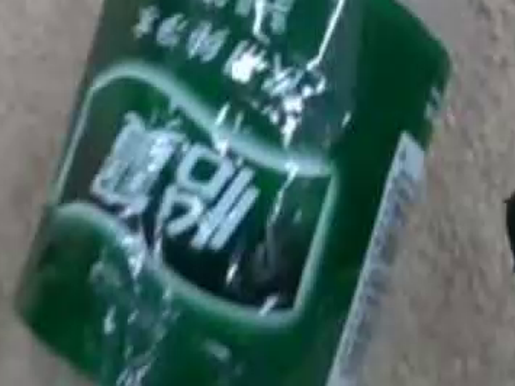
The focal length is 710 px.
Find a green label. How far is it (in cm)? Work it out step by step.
Pixel: (208, 270)
Edges: (71, 133), (396, 237)
Size in pixels = √((396 - 71)² + (237 - 133)²) = 341 px
Physical size ≈ 4.6 cm
Distance from the camera = focal length · physical size / size in pixels = 710 · 4.6 / 341 = 9.6 cm
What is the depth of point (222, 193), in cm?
8.9
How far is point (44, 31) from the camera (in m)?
0.148
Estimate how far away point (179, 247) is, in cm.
9.0
